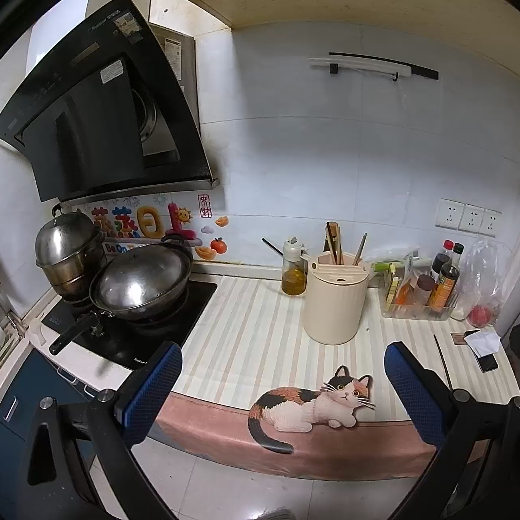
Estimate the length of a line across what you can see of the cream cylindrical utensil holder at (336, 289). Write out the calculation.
Physical size ~ 13.7 cm
Edges: (305, 294), (364, 302)
Apparent size = sqrt((364 - 305)**2 + (302 - 294)**2) = 60 px
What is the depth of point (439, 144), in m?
0.503
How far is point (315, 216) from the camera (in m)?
0.694
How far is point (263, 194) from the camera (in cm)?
67.6
